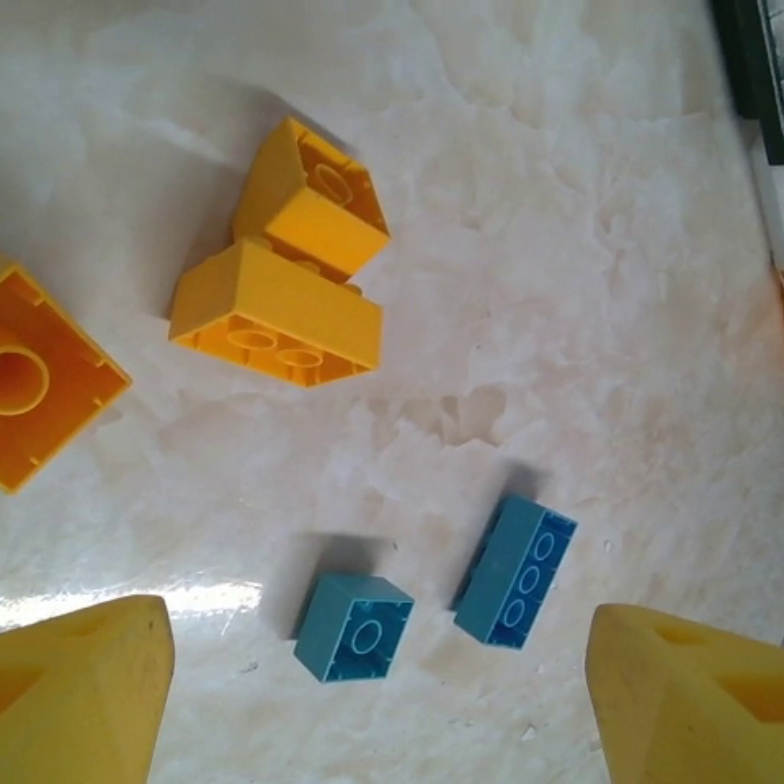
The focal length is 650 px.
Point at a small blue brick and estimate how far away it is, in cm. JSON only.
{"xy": [356, 626], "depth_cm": 22.3}
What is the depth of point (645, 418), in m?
0.36
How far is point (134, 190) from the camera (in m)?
0.16
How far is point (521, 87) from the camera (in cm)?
23.6
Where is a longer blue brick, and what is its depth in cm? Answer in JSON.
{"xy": [515, 572], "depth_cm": 27.2}
